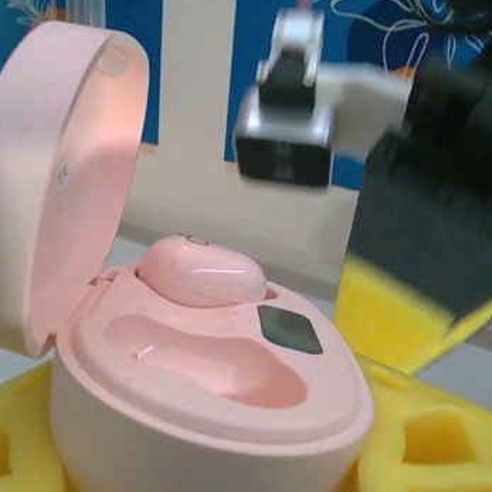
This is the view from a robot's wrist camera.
Operator: Is the pink charging case seen at (211, 397) to the left or right of the lid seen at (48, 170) in the image?
[A] right [B] left
Robot: A
Operator: Pick right or left: where is the lid relative to the pink earbud in the photo?
[A] right [B] left
Robot: B
Operator: With respect to the picture, does the lid head down or up to reach the pink charging case seen at (211, 397)?
[A] down [B] up
Robot: A
Operator: Which vertical direction in the frame gets the lid over to the pink earbud?
[A] up [B] down
Robot: B
